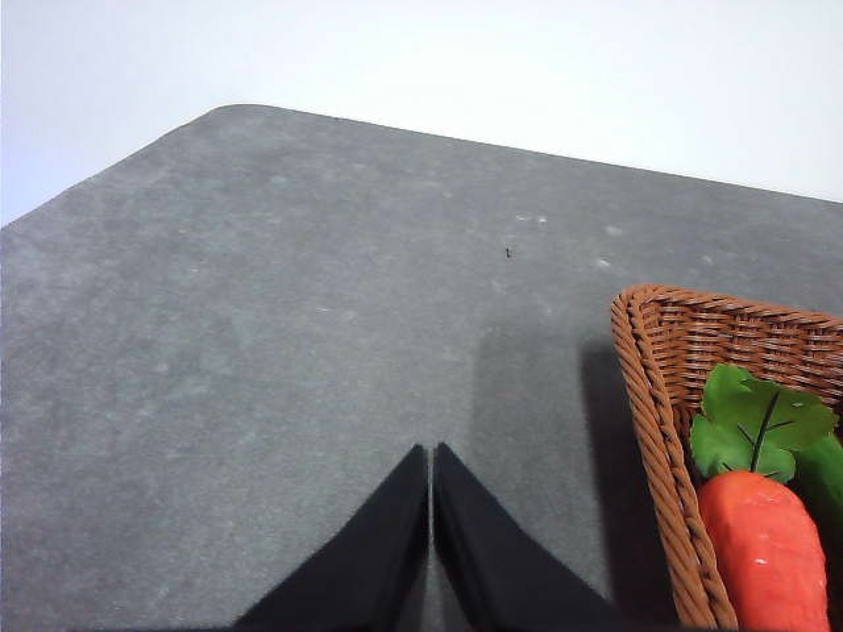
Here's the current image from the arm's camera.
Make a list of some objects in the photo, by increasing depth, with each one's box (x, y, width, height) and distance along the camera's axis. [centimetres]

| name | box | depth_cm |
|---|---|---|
| red plastic vegetable | [699, 470, 131, 162] | 20.6 |
| green vegetable | [690, 363, 146, 120] | 24.5 |
| brown wicker basket | [611, 284, 232, 344] | 32.9 |

